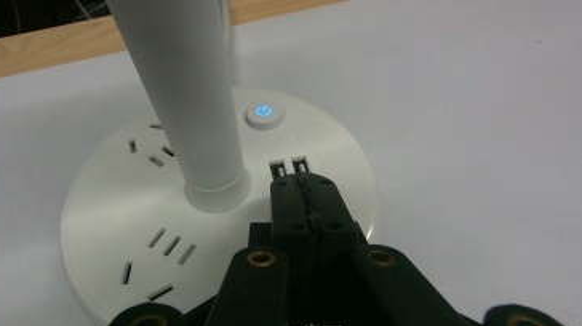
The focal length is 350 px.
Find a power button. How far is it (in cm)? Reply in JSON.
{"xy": [266, 114], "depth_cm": 14.5}
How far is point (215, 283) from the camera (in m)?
0.105
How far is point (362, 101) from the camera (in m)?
0.195
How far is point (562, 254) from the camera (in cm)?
13.8
